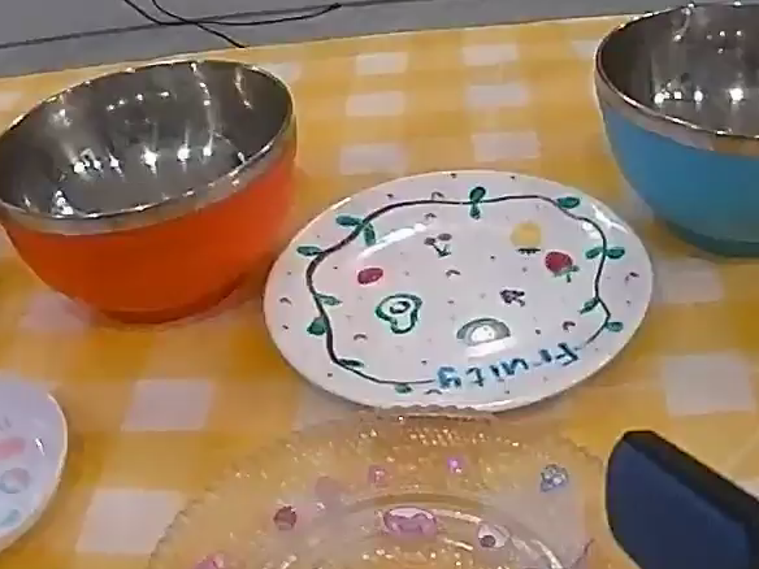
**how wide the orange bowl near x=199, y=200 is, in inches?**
about 4.3 in

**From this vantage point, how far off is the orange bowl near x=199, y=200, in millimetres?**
about 334 mm

